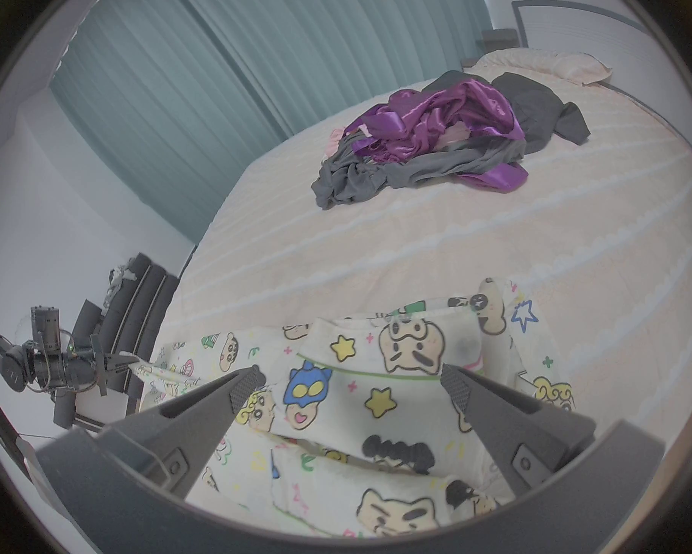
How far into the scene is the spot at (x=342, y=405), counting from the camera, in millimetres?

128mm

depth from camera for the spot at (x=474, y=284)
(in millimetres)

155mm

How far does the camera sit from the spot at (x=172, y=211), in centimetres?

151.4cm

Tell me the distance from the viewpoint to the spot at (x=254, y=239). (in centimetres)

38.5cm

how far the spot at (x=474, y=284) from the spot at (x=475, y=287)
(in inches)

0.1in

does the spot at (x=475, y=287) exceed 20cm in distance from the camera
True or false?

False

